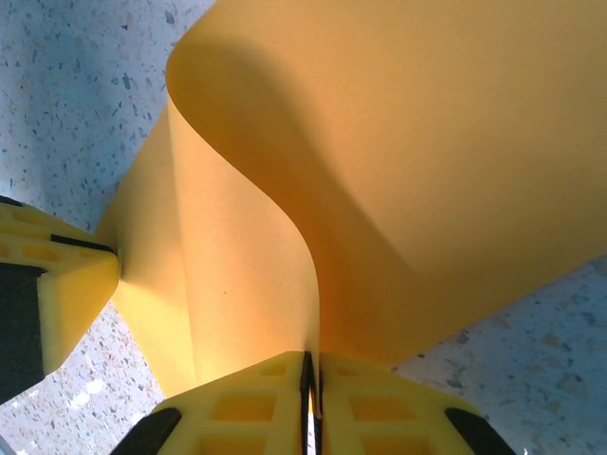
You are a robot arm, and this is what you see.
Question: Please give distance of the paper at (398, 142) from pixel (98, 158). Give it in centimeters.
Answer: 11.1

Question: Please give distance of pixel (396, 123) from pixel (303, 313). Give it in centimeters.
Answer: 5.2

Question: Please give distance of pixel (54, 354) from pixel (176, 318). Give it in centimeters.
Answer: 3.6

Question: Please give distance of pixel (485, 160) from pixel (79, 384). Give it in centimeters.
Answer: 19.9

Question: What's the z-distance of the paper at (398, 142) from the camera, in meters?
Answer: 0.079

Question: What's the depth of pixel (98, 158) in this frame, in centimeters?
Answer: 13.5

